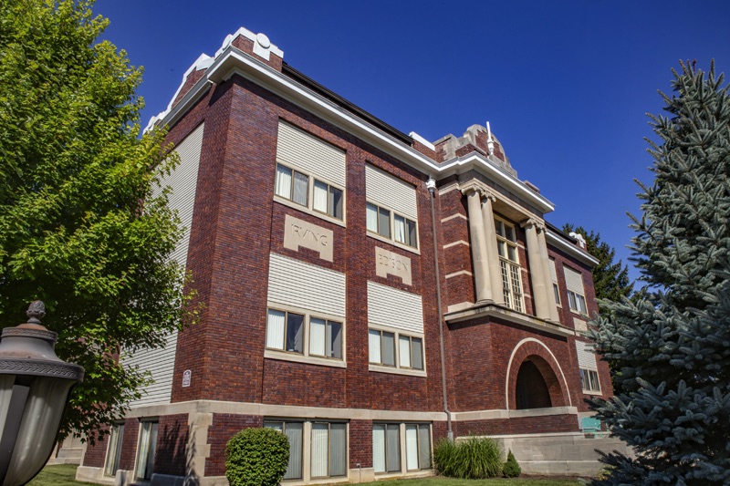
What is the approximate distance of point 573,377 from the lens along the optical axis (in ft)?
83.0

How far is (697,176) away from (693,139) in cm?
65

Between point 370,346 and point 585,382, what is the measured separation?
18.5 metres

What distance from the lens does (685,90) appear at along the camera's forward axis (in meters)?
8.64

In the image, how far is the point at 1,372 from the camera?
3309 mm

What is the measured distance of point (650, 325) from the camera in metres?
7.42

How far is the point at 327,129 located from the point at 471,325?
32.4ft

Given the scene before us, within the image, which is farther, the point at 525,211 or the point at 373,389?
the point at 525,211

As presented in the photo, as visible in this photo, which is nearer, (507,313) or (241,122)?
(241,122)

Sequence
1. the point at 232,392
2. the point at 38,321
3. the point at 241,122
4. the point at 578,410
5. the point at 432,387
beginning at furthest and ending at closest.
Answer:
the point at 578,410
the point at 432,387
the point at 241,122
the point at 232,392
the point at 38,321

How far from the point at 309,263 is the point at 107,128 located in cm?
823

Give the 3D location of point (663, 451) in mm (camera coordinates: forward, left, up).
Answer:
(7246, -4309, -3013)

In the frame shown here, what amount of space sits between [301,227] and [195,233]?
3.48m

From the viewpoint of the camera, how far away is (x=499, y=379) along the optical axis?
19562mm

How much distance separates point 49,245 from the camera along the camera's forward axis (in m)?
8.05

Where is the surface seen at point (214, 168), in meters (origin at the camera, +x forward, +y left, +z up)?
(16.33, 4.88, 2.43)

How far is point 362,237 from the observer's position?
63.9ft

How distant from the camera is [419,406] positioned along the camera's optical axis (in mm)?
18969

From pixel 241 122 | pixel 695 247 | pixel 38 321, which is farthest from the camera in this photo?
pixel 241 122

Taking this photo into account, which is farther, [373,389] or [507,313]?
[507,313]

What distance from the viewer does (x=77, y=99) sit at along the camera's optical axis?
9.87m

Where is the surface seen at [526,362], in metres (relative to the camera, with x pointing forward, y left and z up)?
(25.17, -8.11, -5.99)

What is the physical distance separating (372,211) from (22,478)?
17823mm
